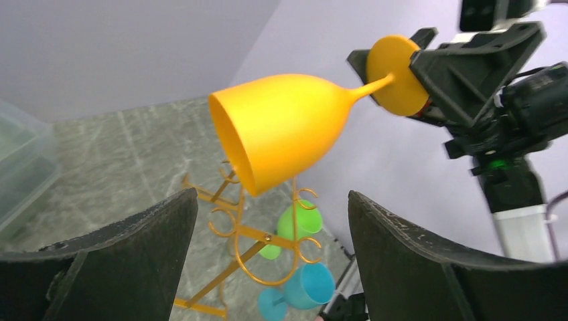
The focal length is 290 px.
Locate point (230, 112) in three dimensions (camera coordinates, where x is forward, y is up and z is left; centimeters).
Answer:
(18.2, 3.2, 3.3)

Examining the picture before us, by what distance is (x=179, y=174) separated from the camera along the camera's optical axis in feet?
2.367

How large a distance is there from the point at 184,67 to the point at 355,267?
2.505 ft

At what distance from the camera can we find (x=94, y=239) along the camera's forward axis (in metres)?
0.083

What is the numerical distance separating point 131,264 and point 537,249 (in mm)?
481

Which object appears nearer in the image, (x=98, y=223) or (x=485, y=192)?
(x=485, y=192)

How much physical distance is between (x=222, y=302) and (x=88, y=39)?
57.4 cm

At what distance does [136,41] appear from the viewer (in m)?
0.608

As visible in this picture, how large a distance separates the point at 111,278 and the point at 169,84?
80.2cm

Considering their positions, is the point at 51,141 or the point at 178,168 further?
the point at 178,168

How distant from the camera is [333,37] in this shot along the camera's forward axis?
2.531 feet

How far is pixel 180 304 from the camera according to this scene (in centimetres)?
50.5

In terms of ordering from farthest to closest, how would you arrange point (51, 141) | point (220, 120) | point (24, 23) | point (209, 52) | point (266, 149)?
1. point (209, 52)
2. point (24, 23)
3. point (51, 141)
4. point (220, 120)
5. point (266, 149)

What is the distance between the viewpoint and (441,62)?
0.736 ft

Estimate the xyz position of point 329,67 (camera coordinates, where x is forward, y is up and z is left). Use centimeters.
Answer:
(80.2, 26.5, -12.8)

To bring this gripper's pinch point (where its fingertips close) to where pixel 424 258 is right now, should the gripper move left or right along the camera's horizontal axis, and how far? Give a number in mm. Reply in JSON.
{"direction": "right", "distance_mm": 40}

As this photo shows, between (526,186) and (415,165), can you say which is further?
(415,165)

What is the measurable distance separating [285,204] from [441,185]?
42.9cm

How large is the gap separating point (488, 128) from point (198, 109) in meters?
0.780

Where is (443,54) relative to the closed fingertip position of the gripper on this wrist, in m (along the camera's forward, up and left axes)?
(0.074, 0.102, -0.131)

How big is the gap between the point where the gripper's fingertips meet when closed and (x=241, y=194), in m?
0.655

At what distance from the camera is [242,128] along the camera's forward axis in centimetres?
17.9

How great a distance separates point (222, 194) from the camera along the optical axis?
2.497ft

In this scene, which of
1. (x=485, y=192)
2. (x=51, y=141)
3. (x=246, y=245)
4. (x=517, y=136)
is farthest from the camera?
(x=246, y=245)

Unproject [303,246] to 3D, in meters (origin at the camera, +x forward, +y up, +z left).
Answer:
(0.817, -0.238, -0.056)

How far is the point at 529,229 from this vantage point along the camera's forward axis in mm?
363

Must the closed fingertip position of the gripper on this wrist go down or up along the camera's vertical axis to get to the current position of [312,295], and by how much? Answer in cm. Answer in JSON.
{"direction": "down", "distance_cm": 25.0}
